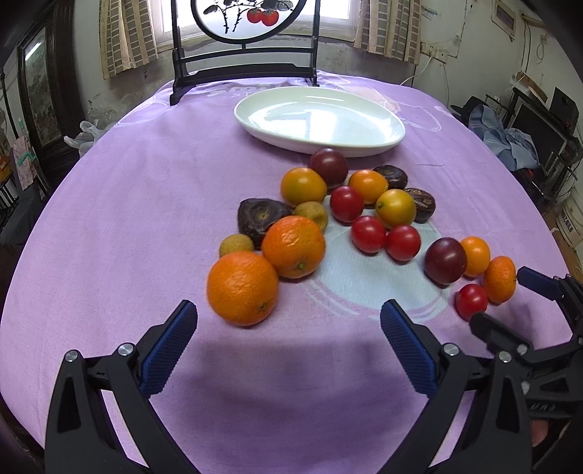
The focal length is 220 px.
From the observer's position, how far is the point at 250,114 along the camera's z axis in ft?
1.008

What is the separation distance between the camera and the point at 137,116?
1.143 ft

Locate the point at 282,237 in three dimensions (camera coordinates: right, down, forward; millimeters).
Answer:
(-4, -2, 139)

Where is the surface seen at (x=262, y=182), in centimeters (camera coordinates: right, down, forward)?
(-2.7, -6.0, 22.6)

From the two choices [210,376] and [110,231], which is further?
[110,231]

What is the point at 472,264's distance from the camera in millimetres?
147

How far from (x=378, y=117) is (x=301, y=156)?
0.624 feet

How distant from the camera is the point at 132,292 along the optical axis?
146 millimetres

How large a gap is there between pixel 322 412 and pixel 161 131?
420 millimetres

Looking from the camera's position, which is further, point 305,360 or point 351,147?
point 351,147

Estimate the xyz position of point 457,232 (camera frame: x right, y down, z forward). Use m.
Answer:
(0.187, -0.009, 0.195)

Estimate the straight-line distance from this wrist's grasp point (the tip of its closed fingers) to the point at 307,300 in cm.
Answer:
2.6

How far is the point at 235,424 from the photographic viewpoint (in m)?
0.099

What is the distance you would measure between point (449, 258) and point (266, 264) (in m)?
0.137

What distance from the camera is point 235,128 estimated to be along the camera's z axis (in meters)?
0.300

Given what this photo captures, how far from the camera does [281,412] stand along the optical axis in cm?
10.5

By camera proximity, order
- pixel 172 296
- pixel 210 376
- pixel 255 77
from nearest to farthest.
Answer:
pixel 210 376
pixel 172 296
pixel 255 77

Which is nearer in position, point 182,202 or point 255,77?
point 182,202

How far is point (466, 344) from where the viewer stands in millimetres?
123

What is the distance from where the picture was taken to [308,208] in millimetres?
175

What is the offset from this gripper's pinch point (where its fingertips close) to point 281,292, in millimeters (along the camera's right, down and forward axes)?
(-5, 2, 24)

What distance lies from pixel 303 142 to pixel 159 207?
16.3 centimetres

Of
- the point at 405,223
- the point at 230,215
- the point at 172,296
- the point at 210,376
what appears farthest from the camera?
the point at 230,215

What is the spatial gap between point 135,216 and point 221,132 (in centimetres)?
17.7

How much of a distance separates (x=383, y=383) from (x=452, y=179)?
0.959 feet

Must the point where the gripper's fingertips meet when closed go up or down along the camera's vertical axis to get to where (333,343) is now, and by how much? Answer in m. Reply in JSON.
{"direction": "down", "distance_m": 0.032}

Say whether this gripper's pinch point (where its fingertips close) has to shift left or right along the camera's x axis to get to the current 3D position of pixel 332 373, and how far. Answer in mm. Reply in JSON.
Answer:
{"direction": "right", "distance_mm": 28}
